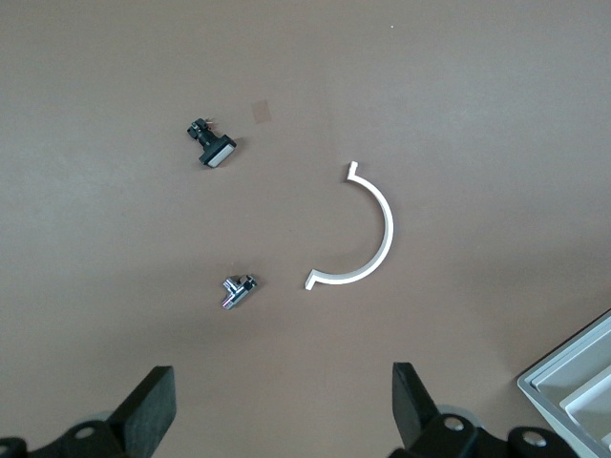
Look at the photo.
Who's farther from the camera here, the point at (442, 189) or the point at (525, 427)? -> The point at (442, 189).
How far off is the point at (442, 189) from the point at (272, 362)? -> 36.4 centimetres.
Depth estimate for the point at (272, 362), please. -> 57.1 centimetres.
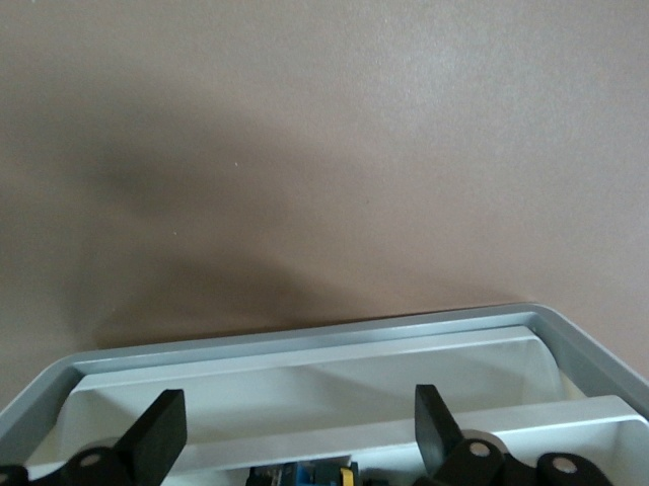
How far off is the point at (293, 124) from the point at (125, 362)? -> 15.3 centimetres.
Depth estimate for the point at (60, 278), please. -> 20.9 centimetres.
